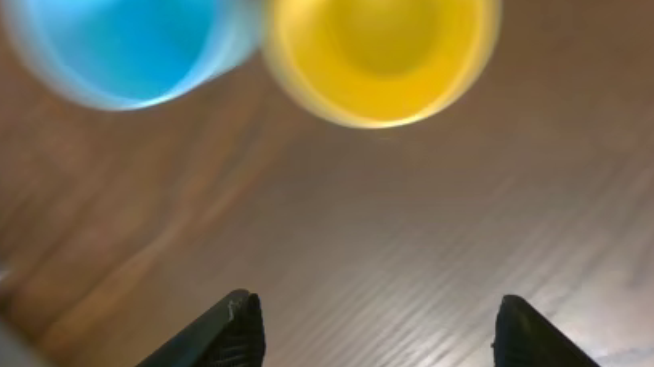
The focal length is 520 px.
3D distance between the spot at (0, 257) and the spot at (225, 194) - 5.3 in
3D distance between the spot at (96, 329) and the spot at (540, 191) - 10.0 in
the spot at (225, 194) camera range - 11.0 in
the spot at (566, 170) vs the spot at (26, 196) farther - the spot at (26, 196)
